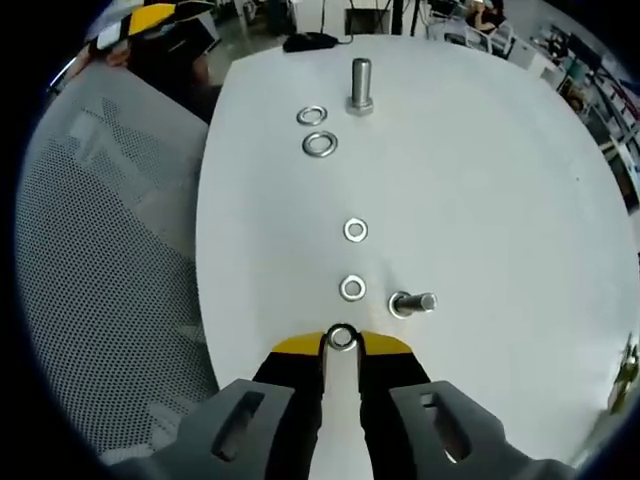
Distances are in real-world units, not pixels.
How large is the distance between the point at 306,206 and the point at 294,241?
3.2 centimetres

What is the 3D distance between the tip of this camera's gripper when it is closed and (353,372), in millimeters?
43

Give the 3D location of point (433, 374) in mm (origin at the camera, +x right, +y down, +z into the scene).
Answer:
(77, 105, 126)

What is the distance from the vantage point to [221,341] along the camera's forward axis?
0.469 feet

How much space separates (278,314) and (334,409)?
8.9 centimetres

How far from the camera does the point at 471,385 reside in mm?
117

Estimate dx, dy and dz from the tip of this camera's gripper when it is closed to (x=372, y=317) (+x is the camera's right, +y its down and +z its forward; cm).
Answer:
(1.7, 0.2, 1.7)

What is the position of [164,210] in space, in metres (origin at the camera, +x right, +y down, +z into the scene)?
(-0.180, -0.030, 0.170)

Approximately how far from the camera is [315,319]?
146 mm

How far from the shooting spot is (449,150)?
189mm

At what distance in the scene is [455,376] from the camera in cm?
12.3

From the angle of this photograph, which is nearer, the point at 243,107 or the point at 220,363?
the point at 220,363

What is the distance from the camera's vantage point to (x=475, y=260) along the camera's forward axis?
0.151m

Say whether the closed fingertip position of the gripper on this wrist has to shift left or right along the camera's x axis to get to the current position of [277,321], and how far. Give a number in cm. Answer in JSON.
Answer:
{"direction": "left", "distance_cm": 5.4}

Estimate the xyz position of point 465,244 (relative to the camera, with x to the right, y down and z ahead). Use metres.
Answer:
(0.113, 0.005, 0.156)

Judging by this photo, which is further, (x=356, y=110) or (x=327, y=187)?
(x=356, y=110)

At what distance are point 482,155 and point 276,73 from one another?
334mm

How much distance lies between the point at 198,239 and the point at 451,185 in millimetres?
248

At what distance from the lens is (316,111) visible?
216 mm

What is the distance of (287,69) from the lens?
0.267 meters

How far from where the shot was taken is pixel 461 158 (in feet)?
0.607

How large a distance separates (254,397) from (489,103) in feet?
1.425

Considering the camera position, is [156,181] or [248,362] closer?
[248,362]

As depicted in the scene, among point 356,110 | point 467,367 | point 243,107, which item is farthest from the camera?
point 243,107

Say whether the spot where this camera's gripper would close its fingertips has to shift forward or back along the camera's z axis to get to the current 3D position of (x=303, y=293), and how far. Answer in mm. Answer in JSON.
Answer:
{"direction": "forward", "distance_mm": 25}

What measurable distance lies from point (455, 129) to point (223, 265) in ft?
0.952

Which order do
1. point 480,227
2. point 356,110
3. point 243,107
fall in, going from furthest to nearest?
point 243,107 → point 356,110 → point 480,227
